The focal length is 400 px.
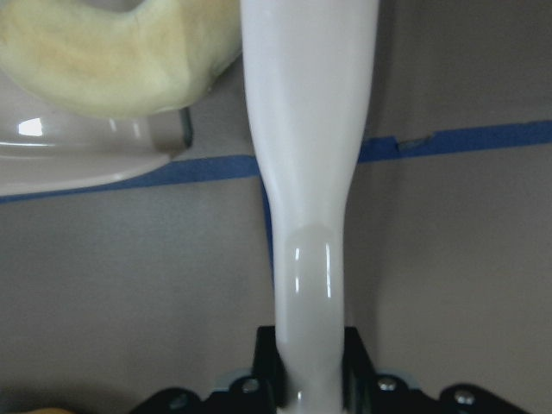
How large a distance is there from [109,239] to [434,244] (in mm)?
148

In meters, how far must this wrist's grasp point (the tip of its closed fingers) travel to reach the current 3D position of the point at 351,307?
0.041

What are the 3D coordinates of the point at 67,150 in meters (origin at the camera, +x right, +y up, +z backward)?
(-0.090, 0.023, -0.169)

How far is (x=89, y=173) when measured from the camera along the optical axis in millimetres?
169

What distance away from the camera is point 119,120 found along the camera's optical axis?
0.165 m

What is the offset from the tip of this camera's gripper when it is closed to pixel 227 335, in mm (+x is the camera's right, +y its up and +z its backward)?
(-37, -4, -35)

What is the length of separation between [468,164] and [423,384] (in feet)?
0.375

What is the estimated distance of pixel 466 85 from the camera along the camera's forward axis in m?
0.164

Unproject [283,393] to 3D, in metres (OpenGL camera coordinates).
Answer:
(0.001, -0.061, -0.129)

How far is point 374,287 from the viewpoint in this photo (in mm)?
189

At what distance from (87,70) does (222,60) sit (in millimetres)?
48

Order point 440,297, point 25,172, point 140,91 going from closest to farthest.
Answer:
point 140,91
point 25,172
point 440,297

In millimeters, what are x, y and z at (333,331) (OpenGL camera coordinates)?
(17, -41, -128)

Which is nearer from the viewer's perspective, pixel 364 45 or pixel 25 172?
pixel 364 45

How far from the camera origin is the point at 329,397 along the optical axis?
0.129 meters

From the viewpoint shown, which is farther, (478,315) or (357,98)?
(478,315)

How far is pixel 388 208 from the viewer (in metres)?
0.178

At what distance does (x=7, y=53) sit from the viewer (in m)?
0.138

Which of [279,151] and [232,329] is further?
[232,329]

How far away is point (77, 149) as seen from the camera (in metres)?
0.169

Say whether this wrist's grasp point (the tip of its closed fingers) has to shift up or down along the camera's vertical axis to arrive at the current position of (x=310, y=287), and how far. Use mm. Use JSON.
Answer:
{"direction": "up", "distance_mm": 34}

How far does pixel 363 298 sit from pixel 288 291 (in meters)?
0.077

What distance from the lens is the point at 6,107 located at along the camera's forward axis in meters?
0.161

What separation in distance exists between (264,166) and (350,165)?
0.087 feet

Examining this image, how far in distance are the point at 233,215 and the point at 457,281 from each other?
11.0 cm

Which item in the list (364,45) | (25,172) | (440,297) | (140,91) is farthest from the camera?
(440,297)

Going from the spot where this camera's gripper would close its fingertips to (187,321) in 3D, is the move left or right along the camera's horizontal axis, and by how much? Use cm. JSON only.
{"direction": "left", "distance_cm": 5.6}
